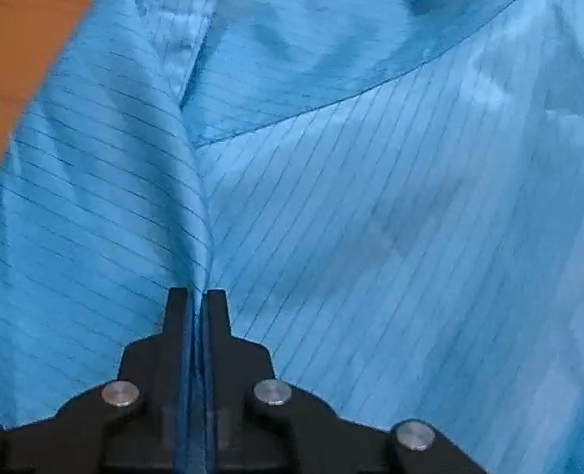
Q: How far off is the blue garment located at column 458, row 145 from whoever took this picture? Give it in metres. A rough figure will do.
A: 0.14m
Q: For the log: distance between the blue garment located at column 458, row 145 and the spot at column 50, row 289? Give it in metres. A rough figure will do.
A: 0.13m
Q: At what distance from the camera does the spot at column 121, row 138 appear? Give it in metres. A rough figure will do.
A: 0.13m
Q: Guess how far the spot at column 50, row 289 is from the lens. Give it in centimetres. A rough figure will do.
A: 13cm
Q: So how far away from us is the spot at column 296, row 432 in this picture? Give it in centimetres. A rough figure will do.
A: 7cm
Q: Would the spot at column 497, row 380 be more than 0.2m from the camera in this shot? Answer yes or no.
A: no
